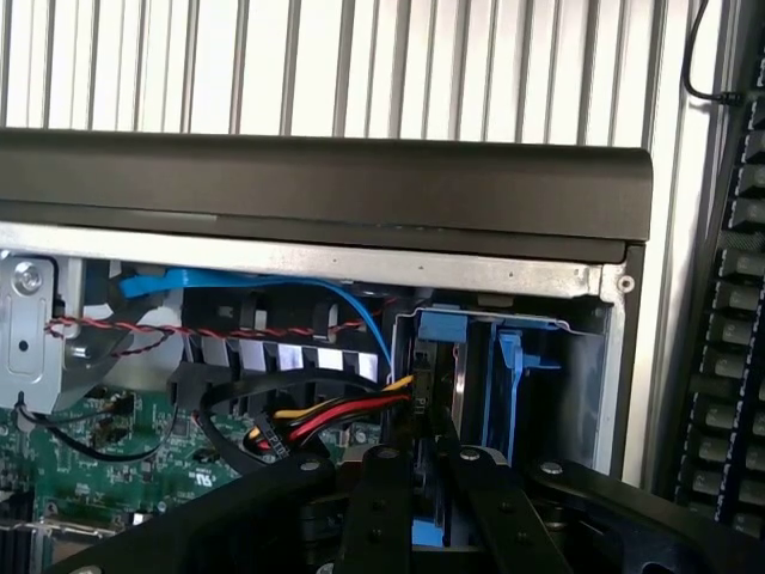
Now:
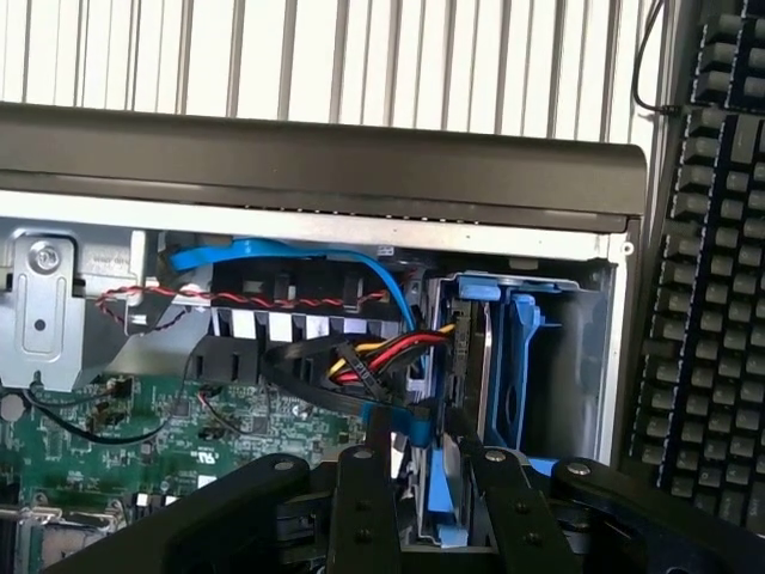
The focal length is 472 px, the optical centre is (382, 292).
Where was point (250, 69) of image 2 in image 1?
[253, 77]
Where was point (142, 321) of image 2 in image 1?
[82, 353]
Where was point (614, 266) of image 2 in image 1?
[609, 305]
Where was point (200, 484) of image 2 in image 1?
hidden
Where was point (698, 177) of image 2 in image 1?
[763, 179]
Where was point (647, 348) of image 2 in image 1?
[695, 385]
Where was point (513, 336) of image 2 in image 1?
[500, 379]
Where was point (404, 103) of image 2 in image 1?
[413, 108]
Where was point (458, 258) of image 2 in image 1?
[424, 289]
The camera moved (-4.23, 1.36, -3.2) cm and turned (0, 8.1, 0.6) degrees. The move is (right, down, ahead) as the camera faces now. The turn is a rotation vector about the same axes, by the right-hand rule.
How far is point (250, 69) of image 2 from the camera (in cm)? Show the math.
Match in image 1: (253, 77)
Lens distortion: small
Without the rotation = (253, 77) rotated by (0, -8.1, -0.6) degrees = (175, 68)
Shift in x = 175 - 250 = -75 px
Pixels from centre = 175 - 382 = -207 px
Depth = (focal length * move right - pixels from centre * move ahead) / shift = (472 * (-4.23) - (-207) * (-3.2)) / (-75) = (-1996.56 - 662.4) / (-75) = -2658.96 / (-75) = 35.5 cm
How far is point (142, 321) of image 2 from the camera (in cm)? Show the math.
Match in image 1: (82, 353)
Lens distortion: small
Without the rotation = (82, 353) rotated by (0, -8.1, -0.6) degrees = (-21, 364)
Shift in x = -21 - 142 = -163 px
Pixels from centre = -21 - 382 = -403 px
Depth = (focal length * move right - pixels from centre * move ahead) / shift = (472 * (-4.23) - (-403) * (-3.2)) / (-163) = (-1996.56 - 1289.6) / (-163) = -3286.16 / (-163) = 20.2 cm
